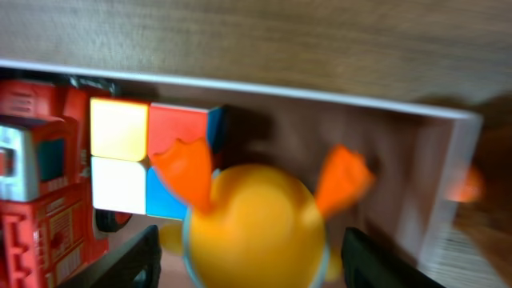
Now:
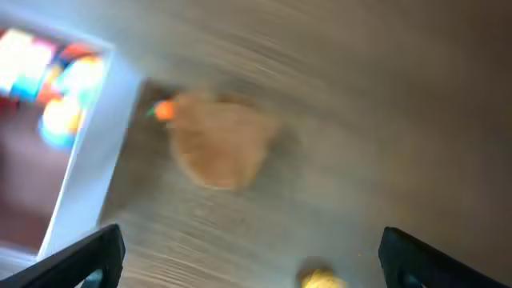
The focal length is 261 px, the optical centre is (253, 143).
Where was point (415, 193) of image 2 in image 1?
out of view
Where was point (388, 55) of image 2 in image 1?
out of view
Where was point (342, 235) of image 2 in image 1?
out of view
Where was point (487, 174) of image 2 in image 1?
out of view
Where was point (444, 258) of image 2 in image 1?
on the gripper
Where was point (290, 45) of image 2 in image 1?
out of view
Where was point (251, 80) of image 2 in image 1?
out of view
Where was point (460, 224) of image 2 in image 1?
out of view
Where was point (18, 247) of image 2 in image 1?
out of view
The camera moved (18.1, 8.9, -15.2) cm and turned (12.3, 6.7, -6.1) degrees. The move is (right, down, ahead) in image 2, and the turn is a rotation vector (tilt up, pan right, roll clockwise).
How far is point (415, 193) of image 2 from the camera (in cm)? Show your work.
In image 1: out of view, so can't triangulate
Depth ≈ 33.0 cm
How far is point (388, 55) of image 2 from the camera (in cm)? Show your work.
In image 1: out of view, so can't triangulate
Depth ≈ 32.9 cm
